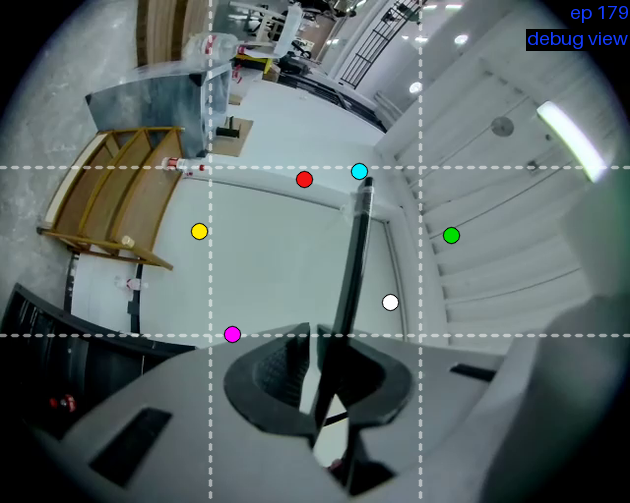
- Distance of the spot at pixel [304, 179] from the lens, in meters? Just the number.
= 1.07
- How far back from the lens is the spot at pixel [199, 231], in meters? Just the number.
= 0.80
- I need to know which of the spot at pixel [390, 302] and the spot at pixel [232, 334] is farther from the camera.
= spot at pixel [390, 302]
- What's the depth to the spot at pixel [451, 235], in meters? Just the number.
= 1.22
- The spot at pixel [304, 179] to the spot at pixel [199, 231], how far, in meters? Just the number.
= 0.82
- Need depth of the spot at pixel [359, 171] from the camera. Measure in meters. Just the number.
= 1.46
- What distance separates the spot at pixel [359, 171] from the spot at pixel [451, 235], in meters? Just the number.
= 1.20
